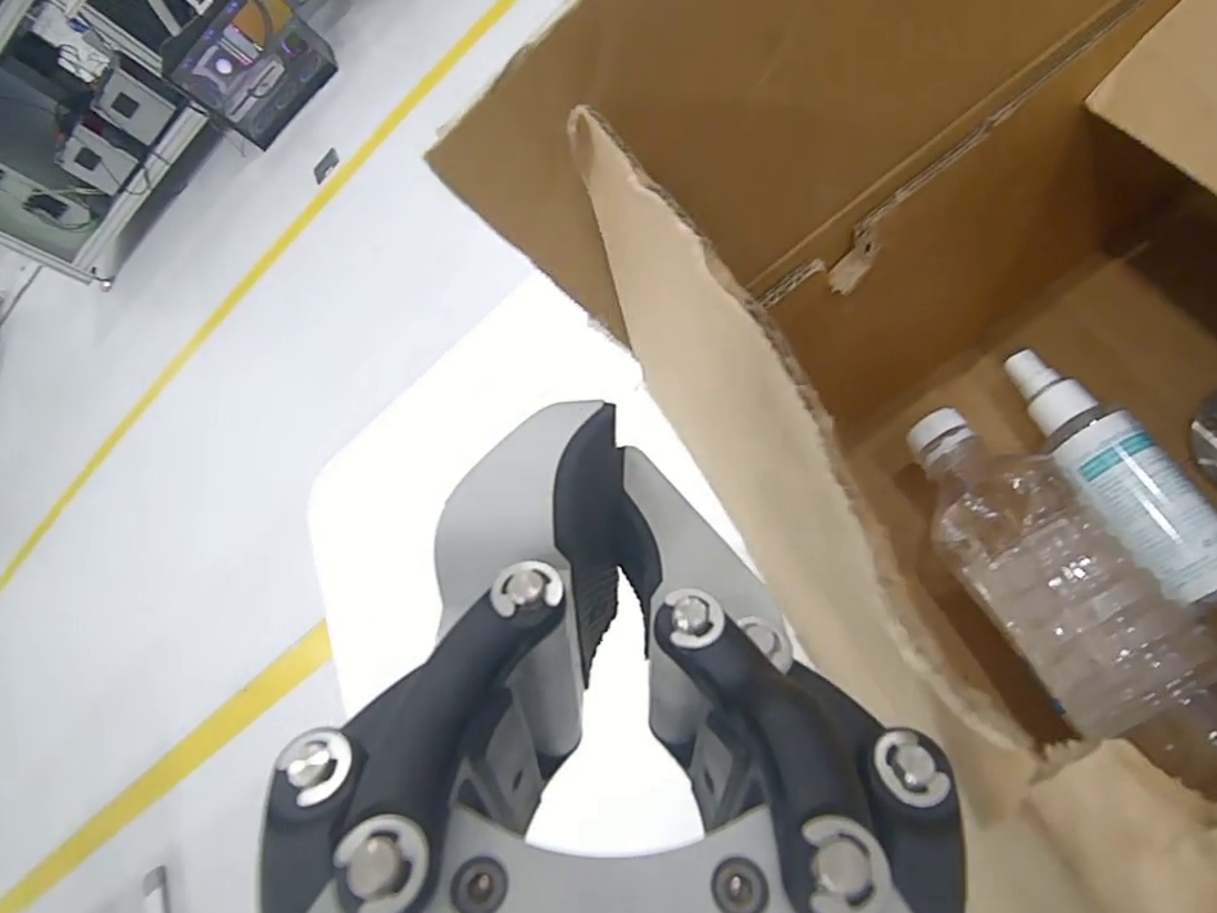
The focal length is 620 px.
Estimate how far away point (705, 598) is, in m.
0.093
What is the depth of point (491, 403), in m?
0.513
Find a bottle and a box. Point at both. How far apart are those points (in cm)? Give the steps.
Bottle: pixel (1121, 659), depth ≈ 23.1 cm
Box: pixel (1081, 67), depth ≈ 20.7 cm
Difference in the image plane ≈ 22.2 cm
Depth difference = 23.1 - 20.7 = 2.4 cm
Distance = √(difference in the image plane² + depth difference²) = √(22.2² + 2.4²) = 22.3 cm
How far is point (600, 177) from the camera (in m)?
0.159
